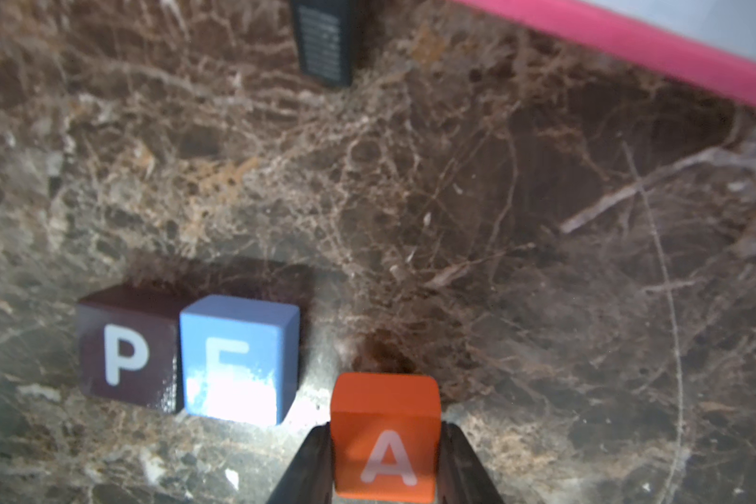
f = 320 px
The width of the block at (384,442) is 2.8 centimeters.
The depth of the block at (384,442) is 8.4 centimeters.
